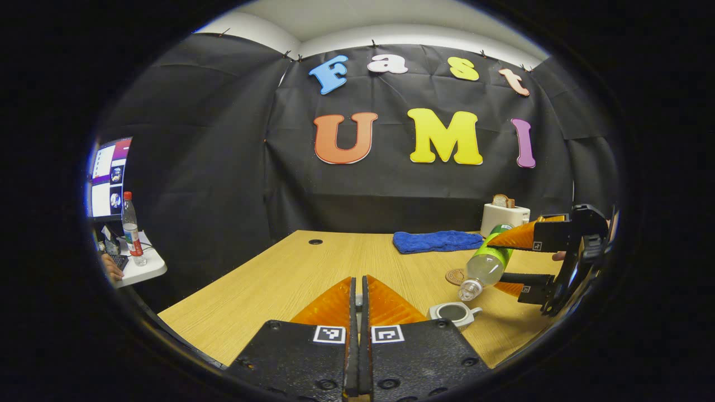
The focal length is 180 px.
How much distance separates the camera from the surface at (233, 122)?
Answer:
60.9 cm
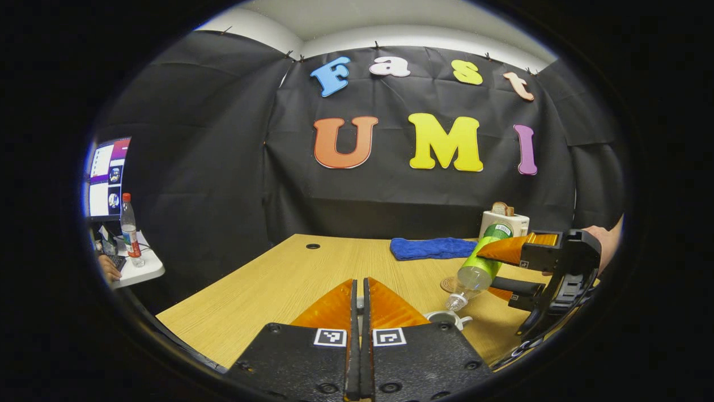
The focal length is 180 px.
How much distance separates the camera from the surface at (385, 97)?
Answer:
75.1 cm
